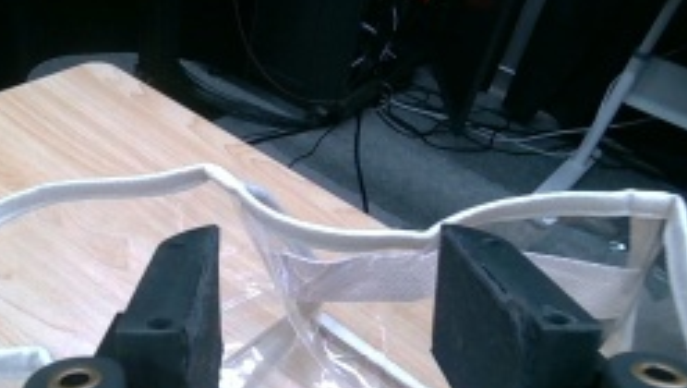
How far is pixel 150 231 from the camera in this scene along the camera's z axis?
1.432 ft

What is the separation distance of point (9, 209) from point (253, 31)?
1486 mm

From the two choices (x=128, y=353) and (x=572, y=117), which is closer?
(x=128, y=353)

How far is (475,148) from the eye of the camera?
1.92 metres

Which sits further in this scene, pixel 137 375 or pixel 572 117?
pixel 572 117

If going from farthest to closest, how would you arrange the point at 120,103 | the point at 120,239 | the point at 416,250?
the point at 120,103
the point at 120,239
the point at 416,250

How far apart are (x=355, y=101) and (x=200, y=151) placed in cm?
136.1

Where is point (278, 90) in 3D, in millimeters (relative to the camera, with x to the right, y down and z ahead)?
(-192, -297, 1743)

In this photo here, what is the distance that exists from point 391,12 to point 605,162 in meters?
0.83

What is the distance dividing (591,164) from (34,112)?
1.75 metres

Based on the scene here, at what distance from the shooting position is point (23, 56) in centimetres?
139.4

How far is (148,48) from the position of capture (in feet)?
5.22

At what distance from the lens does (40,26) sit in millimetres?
1393

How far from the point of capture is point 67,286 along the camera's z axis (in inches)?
14.92

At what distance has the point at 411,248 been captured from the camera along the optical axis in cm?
21.8

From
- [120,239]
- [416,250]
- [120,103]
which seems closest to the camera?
[416,250]

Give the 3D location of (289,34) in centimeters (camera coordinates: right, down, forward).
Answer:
(-15.0, -42.7, 164.1)

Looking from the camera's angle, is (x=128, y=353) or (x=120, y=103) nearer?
(x=128, y=353)

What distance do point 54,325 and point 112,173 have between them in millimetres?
161

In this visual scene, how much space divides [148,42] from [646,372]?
5.463ft

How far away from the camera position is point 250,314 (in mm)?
391

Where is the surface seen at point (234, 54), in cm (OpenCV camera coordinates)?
(-31.2, -39.3, 169.9)

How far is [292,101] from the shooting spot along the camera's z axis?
175.6 centimetres
